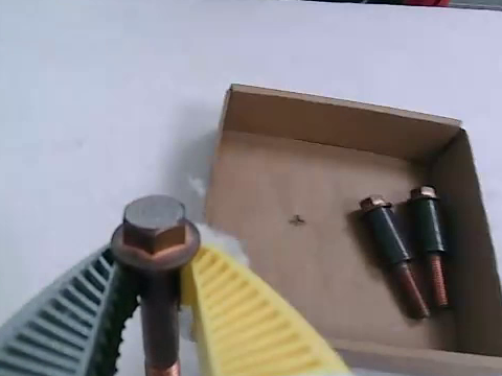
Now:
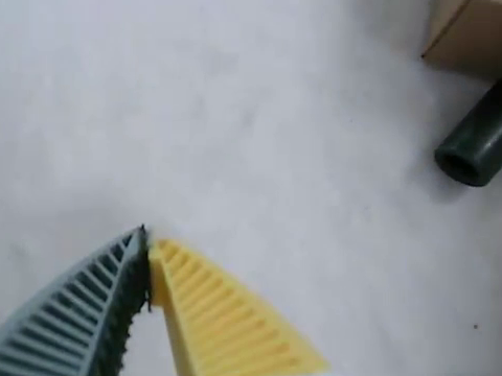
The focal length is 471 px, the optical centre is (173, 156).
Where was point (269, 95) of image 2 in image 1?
hidden
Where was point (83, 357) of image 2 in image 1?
on the gripper
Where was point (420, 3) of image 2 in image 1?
hidden
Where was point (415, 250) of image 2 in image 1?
out of view
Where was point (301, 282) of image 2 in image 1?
out of view
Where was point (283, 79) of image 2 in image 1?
hidden
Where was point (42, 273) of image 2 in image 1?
out of view
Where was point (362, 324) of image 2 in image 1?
out of view
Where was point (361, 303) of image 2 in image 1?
out of view
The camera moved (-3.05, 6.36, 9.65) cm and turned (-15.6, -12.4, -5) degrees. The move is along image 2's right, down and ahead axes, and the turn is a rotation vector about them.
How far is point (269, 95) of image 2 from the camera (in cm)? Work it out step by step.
Match in image 1: hidden, so can't triangulate
Estimated depth ≈ 18.3 cm
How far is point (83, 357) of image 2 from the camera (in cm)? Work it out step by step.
Match in image 1: it moves with the camera, so can't triangulate
Estimated depth ≈ 8.6 cm
